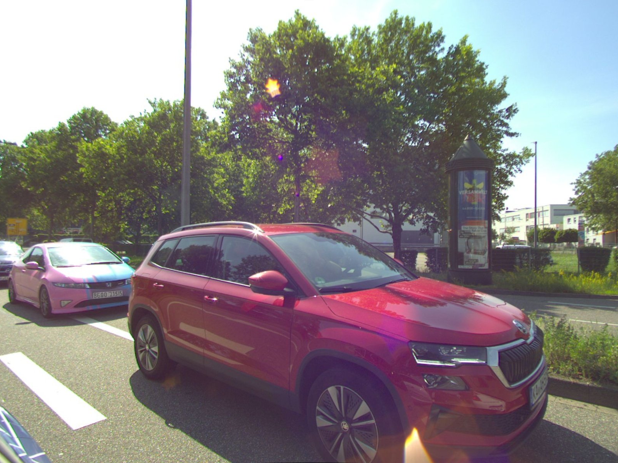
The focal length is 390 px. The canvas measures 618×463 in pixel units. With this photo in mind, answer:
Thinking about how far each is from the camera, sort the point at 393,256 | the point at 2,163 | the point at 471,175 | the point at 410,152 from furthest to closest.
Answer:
the point at 2,163 → the point at 410,152 → the point at 471,175 → the point at 393,256

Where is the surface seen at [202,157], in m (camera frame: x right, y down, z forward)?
(-7.34, -4.97, 26.64)

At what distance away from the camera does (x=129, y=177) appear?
25.2 m

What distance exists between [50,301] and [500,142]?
2594 centimetres

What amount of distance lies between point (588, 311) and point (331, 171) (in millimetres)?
11693

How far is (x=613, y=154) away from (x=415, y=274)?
3650 inches

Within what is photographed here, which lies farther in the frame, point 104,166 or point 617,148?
point 617,148

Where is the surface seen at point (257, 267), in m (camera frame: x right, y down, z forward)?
(-0.57, 0.39, 4.34)

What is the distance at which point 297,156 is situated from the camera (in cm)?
1913

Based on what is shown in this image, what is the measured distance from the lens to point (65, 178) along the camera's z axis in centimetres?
3749

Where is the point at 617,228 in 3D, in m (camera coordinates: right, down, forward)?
(58.64, -0.58, 72.82)

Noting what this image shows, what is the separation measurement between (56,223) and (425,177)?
54.3 meters

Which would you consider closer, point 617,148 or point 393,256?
point 393,256

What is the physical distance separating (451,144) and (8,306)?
61.9ft

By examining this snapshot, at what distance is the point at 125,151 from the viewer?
2914 cm

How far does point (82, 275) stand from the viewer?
7387mm

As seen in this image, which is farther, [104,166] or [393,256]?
[104,166]

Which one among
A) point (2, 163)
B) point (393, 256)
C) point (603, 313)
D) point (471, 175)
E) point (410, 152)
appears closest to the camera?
point (393, 256)

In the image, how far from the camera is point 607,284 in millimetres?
11570

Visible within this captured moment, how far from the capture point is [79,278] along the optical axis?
7.31m

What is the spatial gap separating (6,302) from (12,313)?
211cm

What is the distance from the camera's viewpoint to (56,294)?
23.2 ft

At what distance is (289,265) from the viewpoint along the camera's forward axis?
3943 millimetres
